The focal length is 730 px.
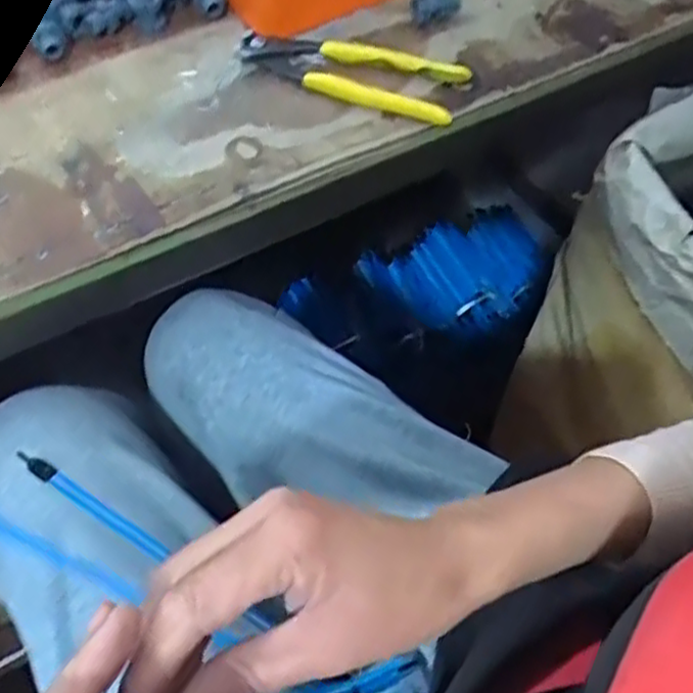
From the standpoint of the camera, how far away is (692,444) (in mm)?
365

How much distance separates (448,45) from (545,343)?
337mm

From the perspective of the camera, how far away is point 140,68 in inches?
21.04

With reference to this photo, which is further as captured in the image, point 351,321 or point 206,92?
point 351,321

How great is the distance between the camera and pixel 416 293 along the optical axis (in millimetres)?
1190

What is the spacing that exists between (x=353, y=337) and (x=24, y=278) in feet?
2.452

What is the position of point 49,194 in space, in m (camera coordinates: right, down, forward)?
(-0.189, -0.097, 0.466)

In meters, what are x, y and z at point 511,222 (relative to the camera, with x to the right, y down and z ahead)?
(0.266, -0.200, 1.178)

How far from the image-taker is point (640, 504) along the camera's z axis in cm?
32.5

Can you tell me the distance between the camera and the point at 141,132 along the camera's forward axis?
1.626ft

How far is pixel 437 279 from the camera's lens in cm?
118.7

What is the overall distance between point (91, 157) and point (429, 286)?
2.518 feet

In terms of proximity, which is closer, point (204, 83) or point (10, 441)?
point (10, 441)

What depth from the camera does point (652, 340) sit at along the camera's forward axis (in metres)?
0.550

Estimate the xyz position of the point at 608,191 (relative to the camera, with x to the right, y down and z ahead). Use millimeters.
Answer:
(194, -115, 541)

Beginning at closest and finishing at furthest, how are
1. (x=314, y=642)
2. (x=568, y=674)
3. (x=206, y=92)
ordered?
(x=314, y=642), (x=568, y=674), (x=206, y=92)

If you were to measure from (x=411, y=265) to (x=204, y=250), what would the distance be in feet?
2.445

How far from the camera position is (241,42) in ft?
1.747

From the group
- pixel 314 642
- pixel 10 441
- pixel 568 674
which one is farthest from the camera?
pixel 10 441

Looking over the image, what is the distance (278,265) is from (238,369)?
69.3cm

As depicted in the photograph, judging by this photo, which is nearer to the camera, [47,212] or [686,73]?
[47,212]

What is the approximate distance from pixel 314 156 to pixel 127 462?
0.226 metres

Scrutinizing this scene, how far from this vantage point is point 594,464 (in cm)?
35.2
